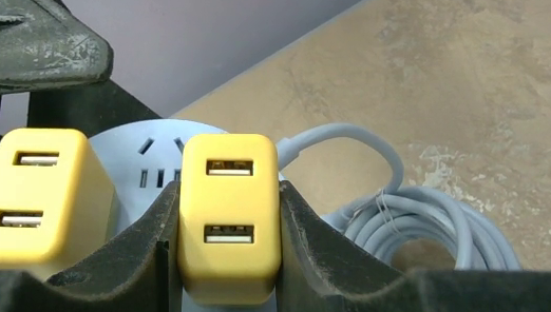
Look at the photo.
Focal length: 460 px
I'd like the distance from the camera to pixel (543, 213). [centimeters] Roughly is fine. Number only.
31
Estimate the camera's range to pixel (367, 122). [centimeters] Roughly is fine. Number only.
41
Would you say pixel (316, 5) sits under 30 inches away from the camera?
Yes
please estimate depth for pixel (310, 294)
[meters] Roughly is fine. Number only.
0.07
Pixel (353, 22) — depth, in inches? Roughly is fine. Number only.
19
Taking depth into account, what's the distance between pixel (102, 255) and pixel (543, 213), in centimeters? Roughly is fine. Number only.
31
